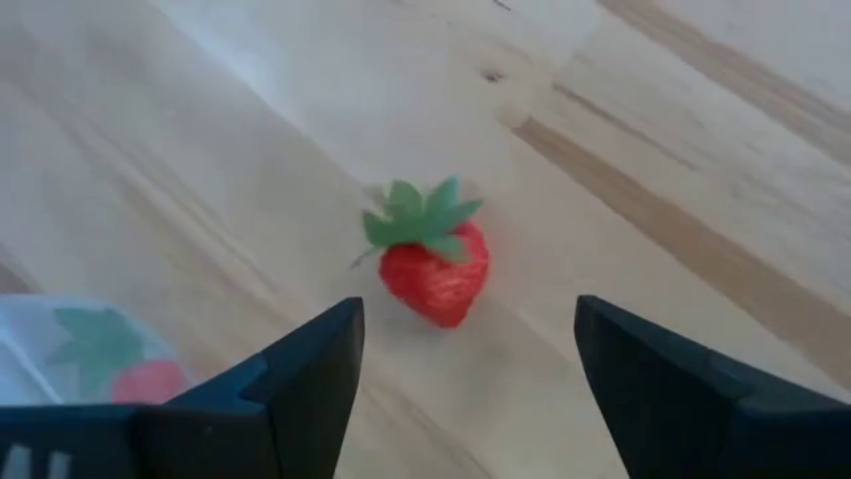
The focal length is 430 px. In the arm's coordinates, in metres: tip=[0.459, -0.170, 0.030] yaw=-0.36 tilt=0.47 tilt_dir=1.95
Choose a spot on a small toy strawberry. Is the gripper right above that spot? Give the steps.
Small toy strawberry: at (435, 260)
Where the gripper would land: (496, 294)
Error right in the picture ≈ -0.016 m
Error up in the picture ≈ 0.012 m
Picture right, in the arm's axes = (cos(yaw), sin(yaw)) = (cos(-0.36), sin(-0.36)) = (0.936, -0.352)
Picture up, in the arm's axes = (-sin(yaw), cos(yaw)) = (0.352, 0.936)
Move = error right × picture right + error up × picture up = -0.016 × (0.936, -0.352) + 0.012 × (0.352, 0.936) = (-0.011, 0.017) m
Target = tip + move = (0.459, -0.170) + (-0.011, 0.017) = (0.448, -0.153) m
Distance to move = √((-0.011)² + 0.017²) = 0.02025 m
Lined up (within 0.02 m)? 0.02025 ≥ 0.02, so no
